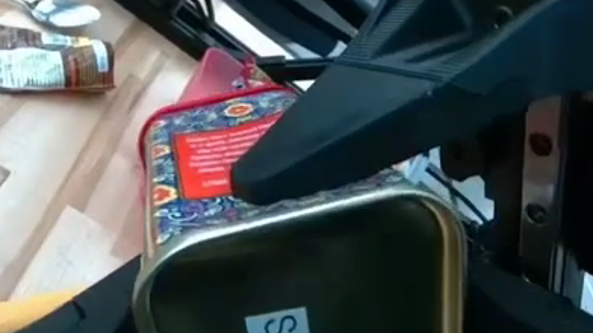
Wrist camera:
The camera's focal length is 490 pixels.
As the crow flies, the gold lid near x=291, y=303 to the surface at x=431, y=35 is 6.5 centimeters.
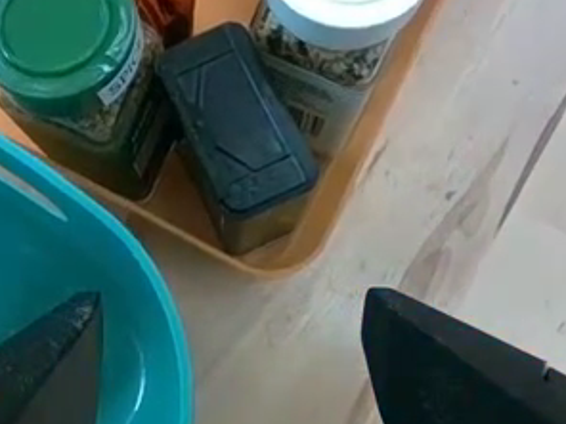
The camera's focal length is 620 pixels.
As the crow flies, the surface at x=404, y=125 to the green-lidded jar near x=56, y=39 is 16.2 centimeters.
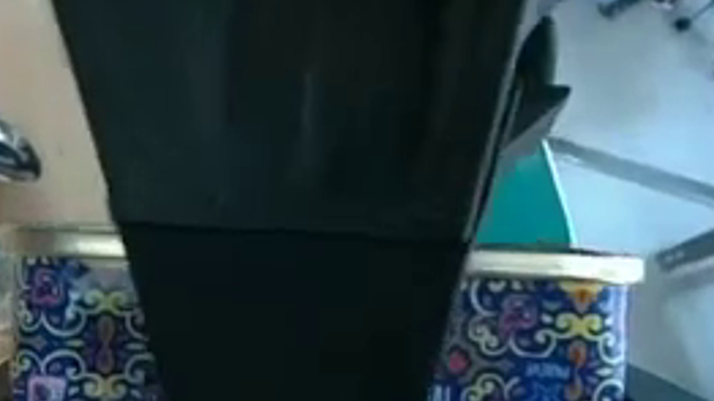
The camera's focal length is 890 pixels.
As the crow flies, the surface at x=336, y=233 to the surface at x=606, y=110 is 344.8 centimeters.
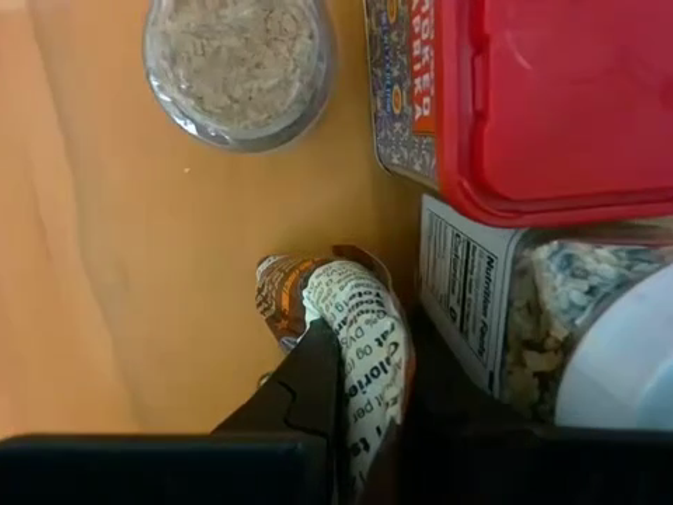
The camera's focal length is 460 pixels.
As the crow flies, the lidded container near x=581, y=98 to the surface at x=445, y=34 is 2.1 centimeters.
